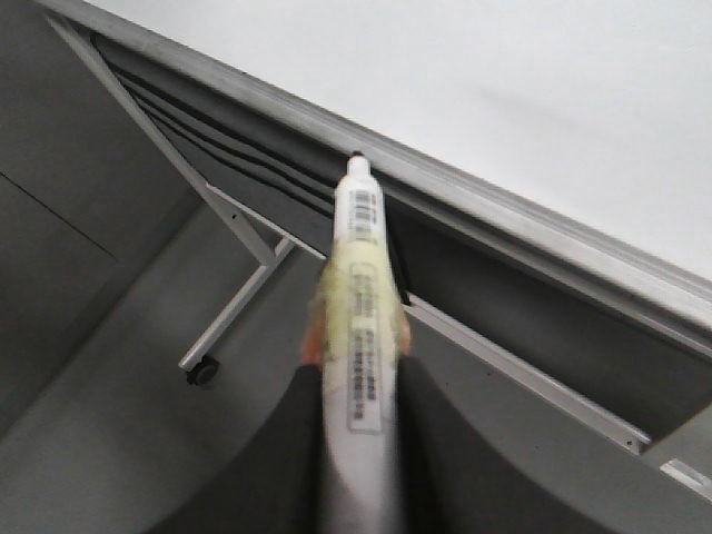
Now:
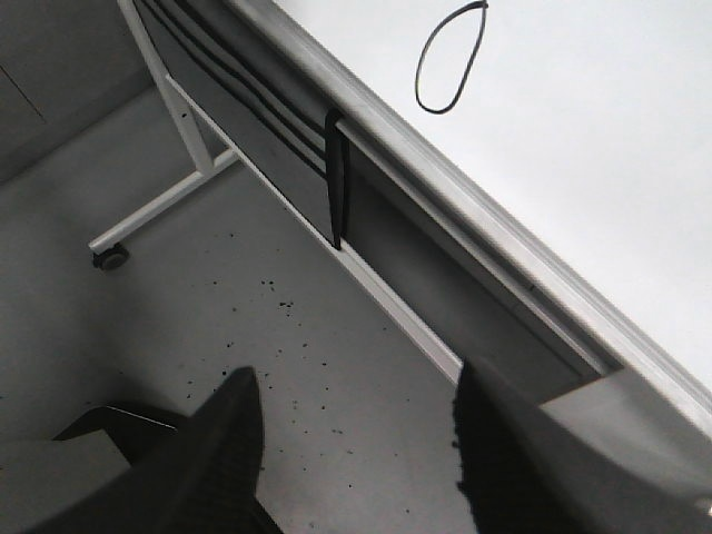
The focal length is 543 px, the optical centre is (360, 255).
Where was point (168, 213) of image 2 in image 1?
[245, 313]
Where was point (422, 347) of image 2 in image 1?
[527, 387]
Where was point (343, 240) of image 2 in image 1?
[410, 294]
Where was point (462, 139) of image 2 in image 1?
[478, 147]
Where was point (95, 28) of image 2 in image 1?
[140, 163]
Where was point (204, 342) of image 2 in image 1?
hidden
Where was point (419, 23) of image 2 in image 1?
[396, 43]
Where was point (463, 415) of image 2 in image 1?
on the gripper
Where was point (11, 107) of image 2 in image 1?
[84, 255]
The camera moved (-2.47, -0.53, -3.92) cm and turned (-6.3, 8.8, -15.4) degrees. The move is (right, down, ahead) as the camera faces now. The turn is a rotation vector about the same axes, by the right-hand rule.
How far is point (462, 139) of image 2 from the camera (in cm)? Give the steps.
In image 1: (478, 147)
Lens distortion: small
With the camera's turn undone = (478, 147) rotated by (6.3, -8.8, 15.4) degrees = (428, 112)
Shift in x = 428 - 462 = -34 px
Pixels from centre = 428 - 360 = 68 px
Depth = (focal length * move right - pixels from centre * move ahead) / shift = (543 * (-2.47) - 68 * (-3.92)) / (-34) = (-1341.21 - (-266.56)) / (-34) = -1074.65 / (-34) = 31.6 cm
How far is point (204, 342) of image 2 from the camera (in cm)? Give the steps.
In image 1: hidden, so can't triangulate
Depth ≈ 109.7 cm
